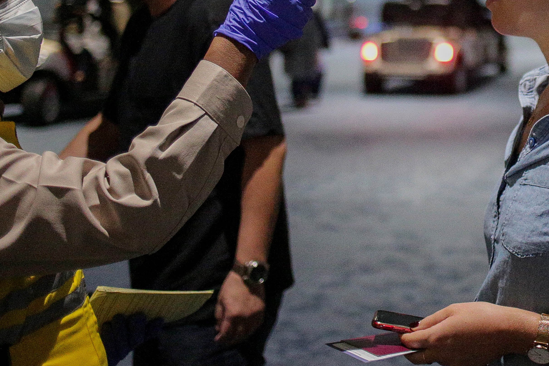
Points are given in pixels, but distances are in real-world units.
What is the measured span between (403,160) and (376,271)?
3.04 m

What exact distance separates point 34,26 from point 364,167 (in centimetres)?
604

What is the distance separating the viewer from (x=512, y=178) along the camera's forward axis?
1.35m

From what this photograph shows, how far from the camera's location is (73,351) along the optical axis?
4.28ft

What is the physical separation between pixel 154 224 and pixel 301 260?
376 centimetres

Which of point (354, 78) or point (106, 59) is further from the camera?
point (354, 78)

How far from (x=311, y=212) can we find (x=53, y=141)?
321 cm

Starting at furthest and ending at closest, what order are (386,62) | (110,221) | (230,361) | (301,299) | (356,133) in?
(386,62), (356,133), (301,299), (230,361), (110,221)

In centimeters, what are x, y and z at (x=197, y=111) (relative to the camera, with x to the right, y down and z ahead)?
(-11, -10, 115)

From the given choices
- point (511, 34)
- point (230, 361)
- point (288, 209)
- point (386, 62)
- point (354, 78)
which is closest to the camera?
point (511, 34)

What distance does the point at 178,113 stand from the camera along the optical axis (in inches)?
45.6

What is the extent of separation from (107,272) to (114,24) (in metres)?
6.23

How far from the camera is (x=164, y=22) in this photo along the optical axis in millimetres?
2091

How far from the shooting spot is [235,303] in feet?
6.36

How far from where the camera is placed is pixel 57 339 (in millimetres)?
1283

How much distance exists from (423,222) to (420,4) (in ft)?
25.3

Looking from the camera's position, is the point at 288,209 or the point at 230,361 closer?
the point at 230,361

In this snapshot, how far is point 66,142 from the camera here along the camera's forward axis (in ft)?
26.1

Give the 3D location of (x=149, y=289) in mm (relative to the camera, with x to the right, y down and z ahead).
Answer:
(-315, 268, 2099)

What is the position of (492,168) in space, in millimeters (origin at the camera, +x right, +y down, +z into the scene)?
(1925, -127, 7070)

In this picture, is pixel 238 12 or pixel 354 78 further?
pixel 354 78

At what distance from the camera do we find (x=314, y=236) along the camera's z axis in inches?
209

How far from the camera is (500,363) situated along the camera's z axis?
4.46ft
